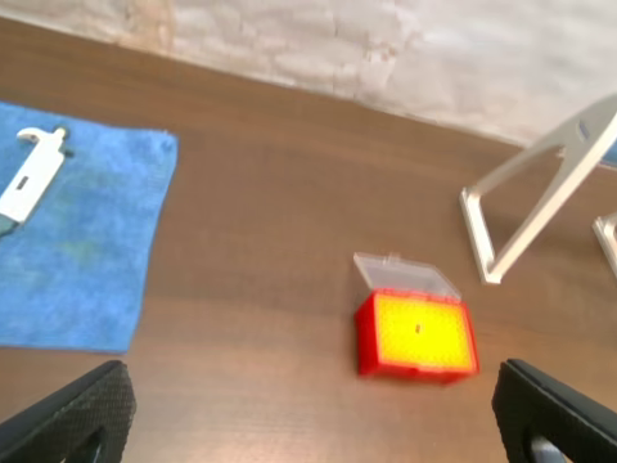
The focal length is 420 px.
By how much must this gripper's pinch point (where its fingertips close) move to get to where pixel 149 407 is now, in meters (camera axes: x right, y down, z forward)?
(-0.152, 0.133, 0.301)

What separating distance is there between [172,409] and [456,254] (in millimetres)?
440

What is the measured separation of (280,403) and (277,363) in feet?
0.14

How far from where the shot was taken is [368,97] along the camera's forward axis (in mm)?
746

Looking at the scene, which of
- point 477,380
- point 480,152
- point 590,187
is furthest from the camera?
point 590,187

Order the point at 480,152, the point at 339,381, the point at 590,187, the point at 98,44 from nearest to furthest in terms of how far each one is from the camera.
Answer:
the point at 339,381, the point at 98,44, the point at 480,152, the point at 590,187

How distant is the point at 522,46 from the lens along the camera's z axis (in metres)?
0.68

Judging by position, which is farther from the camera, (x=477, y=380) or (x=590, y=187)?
(x=590, y=187)

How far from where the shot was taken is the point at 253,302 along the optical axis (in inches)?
19.13

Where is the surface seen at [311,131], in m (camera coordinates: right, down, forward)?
(0.005, -0.160, 0.672)

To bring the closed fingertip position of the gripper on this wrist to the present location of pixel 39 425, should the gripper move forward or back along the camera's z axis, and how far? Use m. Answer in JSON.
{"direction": "back", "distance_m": 0.027}

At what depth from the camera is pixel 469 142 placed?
0.79 m

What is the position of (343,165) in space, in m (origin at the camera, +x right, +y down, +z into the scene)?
(0.055, -0.104, 0.654)

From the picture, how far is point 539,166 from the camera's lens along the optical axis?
2.677 feet

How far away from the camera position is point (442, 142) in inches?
30.05

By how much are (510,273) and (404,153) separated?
256 mm

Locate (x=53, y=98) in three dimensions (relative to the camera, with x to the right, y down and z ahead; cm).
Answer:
(-34.6, -18.0, 55.6)

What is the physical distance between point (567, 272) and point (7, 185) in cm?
80.0

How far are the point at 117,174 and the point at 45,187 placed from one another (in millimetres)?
81

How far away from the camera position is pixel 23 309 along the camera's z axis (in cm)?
40.6

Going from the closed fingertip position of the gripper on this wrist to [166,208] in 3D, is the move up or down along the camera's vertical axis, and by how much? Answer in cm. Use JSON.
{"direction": "up", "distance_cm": 6.4}

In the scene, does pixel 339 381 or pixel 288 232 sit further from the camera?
pixel 288 232

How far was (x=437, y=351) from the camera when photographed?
1.504 ft

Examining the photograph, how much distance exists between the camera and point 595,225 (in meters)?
0.75

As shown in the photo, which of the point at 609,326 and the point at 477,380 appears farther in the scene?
the point at 609,326

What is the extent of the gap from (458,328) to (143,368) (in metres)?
0.35

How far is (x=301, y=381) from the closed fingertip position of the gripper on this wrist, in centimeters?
38.0
